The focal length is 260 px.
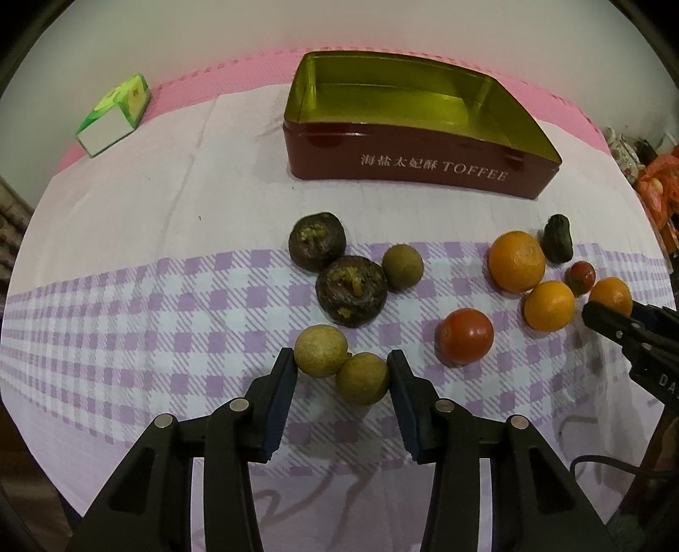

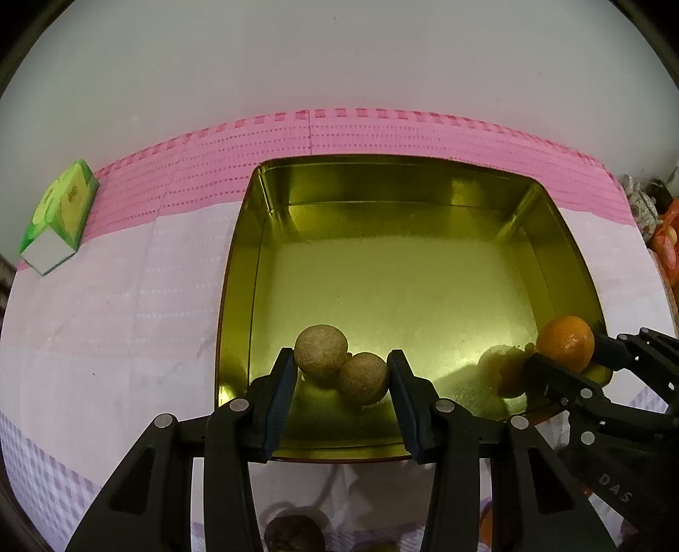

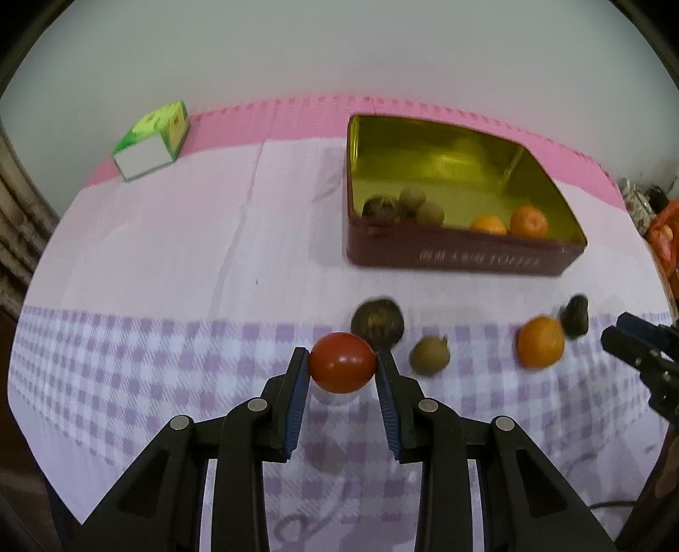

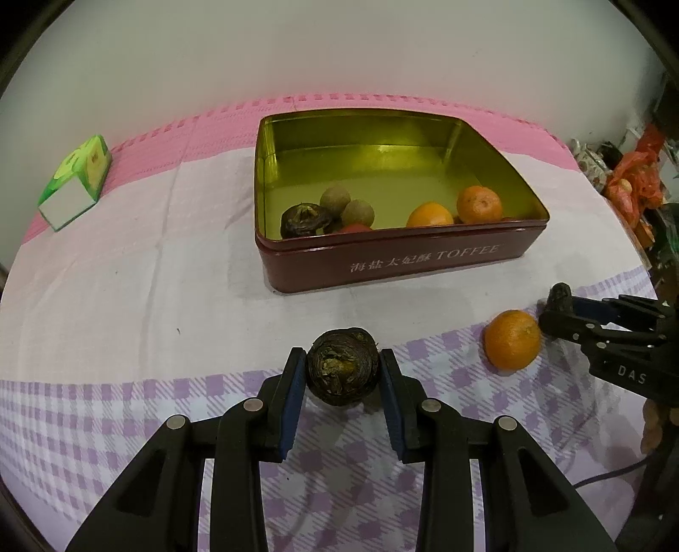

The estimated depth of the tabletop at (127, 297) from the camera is 16.1 centimetres.
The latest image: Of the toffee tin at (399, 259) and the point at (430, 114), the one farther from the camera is the point at (430, 114).
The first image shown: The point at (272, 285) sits 15.1 centimetres from the camera.
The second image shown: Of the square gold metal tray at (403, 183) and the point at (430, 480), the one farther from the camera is the square gold metal tray at (403, 183).
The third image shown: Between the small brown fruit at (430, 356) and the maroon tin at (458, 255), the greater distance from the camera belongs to the maroon tin.
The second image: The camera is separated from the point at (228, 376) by 10.5 centimetres.
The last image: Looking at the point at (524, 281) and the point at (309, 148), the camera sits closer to the point at (524, 281).
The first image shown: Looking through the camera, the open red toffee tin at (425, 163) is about 16.3 centimetres away.
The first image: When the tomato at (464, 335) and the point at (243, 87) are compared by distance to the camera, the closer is the tomato at (464, 335).
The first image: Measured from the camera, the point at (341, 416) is 12.5 centimetres away.
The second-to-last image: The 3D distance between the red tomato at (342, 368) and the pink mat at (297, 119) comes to 36.0 centimetres.
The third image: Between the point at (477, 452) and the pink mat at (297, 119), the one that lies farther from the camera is the pink mat at (297, 119).
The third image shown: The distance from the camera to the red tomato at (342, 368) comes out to 10.5 centimetres.
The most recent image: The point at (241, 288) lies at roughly 17.2 centimetres from the camera.
